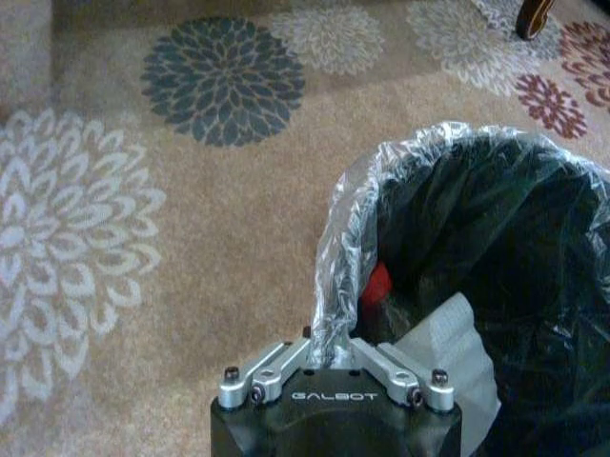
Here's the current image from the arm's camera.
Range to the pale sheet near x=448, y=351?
approx. 9.9 inches
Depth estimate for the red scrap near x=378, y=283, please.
approx. 10.5 inches
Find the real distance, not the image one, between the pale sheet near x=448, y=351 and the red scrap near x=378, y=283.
approx. 2.7 inches
